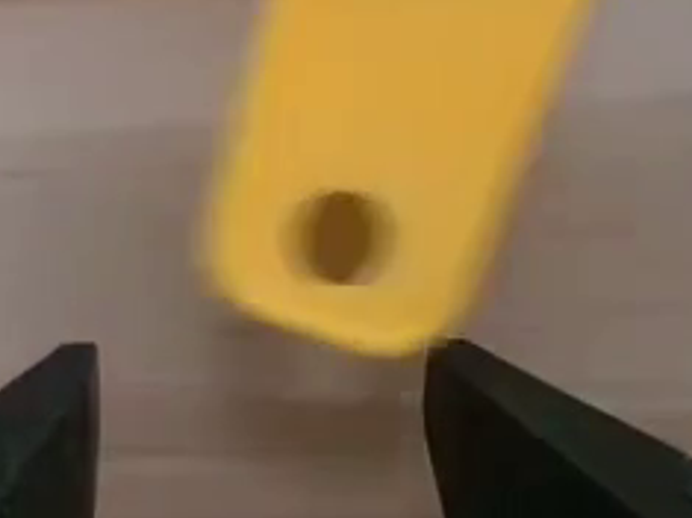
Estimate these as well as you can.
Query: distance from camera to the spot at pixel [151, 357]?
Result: Approximately 0.12 m.
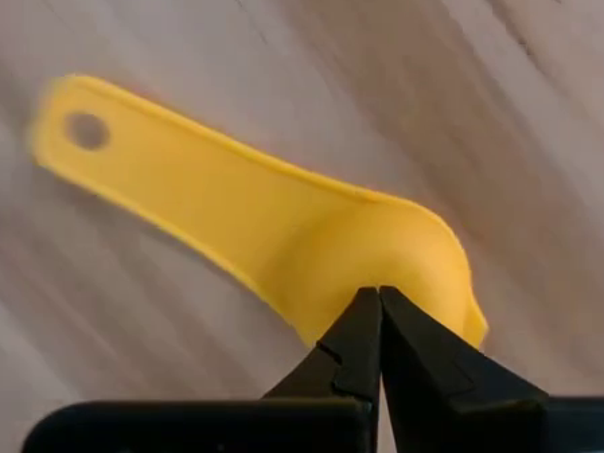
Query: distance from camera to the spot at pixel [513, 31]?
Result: Approximately 0.10 m.
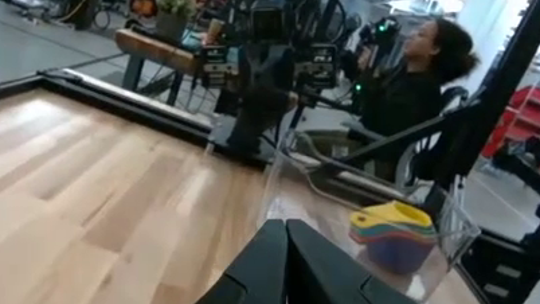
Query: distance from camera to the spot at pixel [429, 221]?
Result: Approximately 0.58 m.
